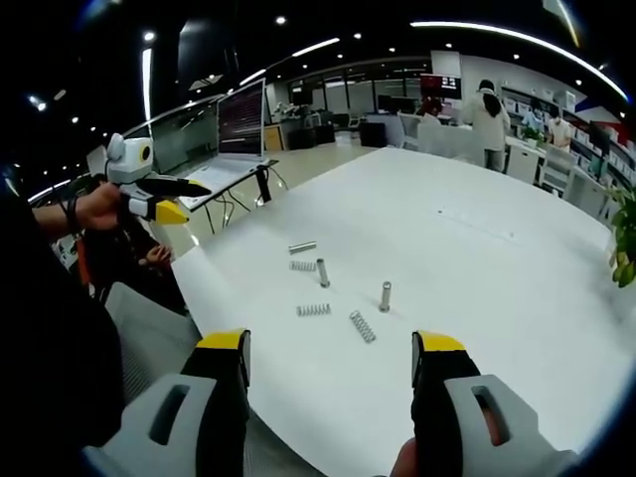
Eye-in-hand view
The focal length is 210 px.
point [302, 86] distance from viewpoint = 4.67 metres.
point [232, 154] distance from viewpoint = 0.64 metres.
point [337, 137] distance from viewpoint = 4.79 metres.
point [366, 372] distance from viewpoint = 0.23 metres.
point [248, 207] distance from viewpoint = 2.47 metres.
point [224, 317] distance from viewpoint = 0.33 metres.
